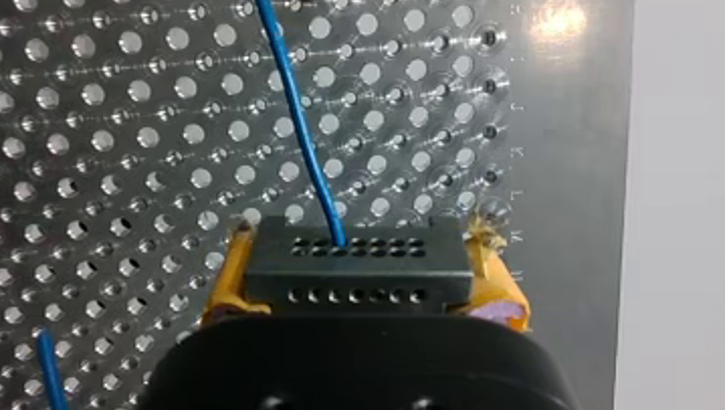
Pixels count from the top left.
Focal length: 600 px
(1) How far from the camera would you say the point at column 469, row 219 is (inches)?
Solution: 11.1 in
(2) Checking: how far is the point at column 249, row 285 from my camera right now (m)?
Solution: 0.121 m
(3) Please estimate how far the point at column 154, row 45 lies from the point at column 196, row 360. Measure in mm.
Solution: 209 mm
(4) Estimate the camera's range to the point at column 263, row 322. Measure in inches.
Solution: 3.4 in
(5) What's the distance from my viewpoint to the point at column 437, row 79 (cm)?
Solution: 26.4 cm
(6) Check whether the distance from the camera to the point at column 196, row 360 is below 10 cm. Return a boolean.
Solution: true
